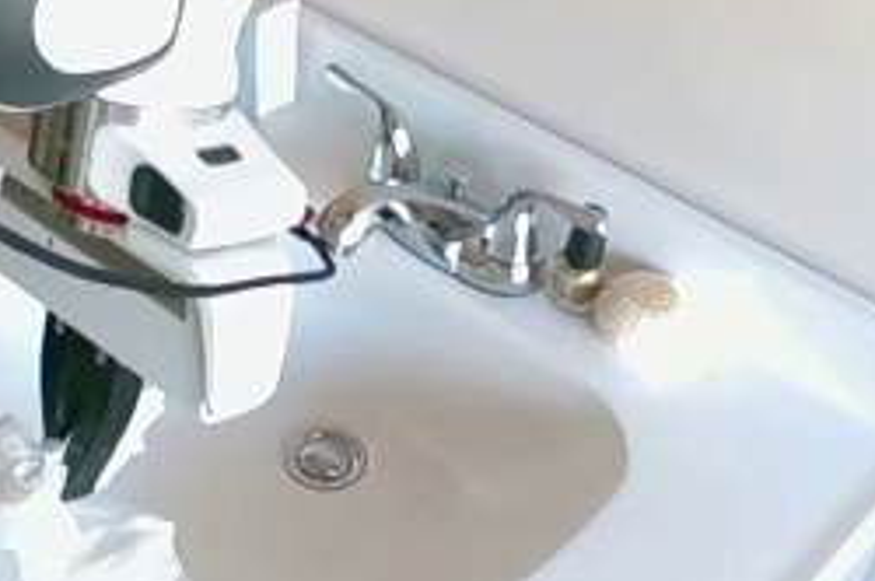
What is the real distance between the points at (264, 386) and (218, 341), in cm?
3.9
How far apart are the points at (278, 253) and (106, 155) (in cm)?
8.3
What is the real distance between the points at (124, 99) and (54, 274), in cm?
11.5
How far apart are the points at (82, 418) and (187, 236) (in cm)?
15.0
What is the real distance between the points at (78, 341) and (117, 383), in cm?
3.0
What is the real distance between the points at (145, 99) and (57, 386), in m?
0.17
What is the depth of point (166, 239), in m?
0.56
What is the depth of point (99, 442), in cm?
65.2
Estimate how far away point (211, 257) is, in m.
0.56
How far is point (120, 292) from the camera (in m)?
0.60
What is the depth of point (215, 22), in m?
0.56
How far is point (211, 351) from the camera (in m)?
0.56
